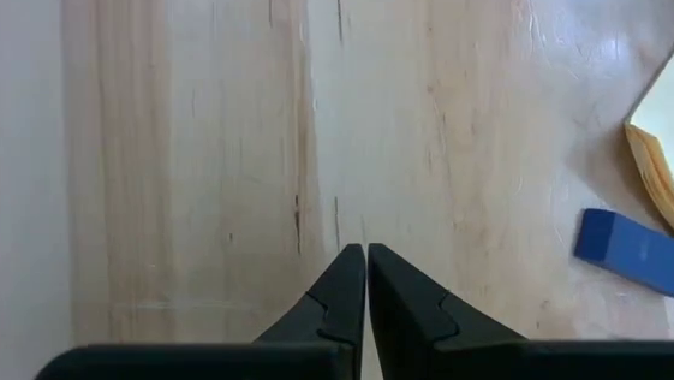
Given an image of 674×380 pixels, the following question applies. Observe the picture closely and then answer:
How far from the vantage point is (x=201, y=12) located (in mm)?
122

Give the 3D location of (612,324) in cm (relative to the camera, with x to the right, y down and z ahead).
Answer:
(10.2, 5.0, 14.3)

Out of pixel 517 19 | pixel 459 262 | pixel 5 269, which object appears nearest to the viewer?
pixel 5 269

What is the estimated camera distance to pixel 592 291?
143 millimetres

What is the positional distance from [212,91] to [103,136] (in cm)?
3.3

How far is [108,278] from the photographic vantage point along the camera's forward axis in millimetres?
105

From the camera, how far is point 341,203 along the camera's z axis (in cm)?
12.4

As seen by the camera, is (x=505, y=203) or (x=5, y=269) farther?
(x=505, y=203)

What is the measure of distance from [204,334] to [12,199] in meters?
0.062

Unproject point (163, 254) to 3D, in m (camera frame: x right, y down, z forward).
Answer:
(-0.049, 0.018, 0.109)

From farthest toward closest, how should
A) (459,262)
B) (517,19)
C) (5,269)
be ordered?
(517,19), (459,262), (5,269)

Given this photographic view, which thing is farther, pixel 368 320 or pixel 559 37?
pixel 559 37

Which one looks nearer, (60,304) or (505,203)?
(60,304)

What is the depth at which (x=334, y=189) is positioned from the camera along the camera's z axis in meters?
0.124

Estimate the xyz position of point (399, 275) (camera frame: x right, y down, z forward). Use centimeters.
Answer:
(1.3, 1.8, 8.3)

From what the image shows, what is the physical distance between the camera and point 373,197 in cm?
12.7

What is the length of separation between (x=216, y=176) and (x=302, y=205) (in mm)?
27

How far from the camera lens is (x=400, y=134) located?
13.3cm

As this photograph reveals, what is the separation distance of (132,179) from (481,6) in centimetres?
13.6

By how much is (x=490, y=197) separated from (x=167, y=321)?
111 millimetres

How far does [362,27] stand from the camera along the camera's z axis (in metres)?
0.135

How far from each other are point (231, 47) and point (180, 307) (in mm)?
79

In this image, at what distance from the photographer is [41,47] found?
0.109 metres
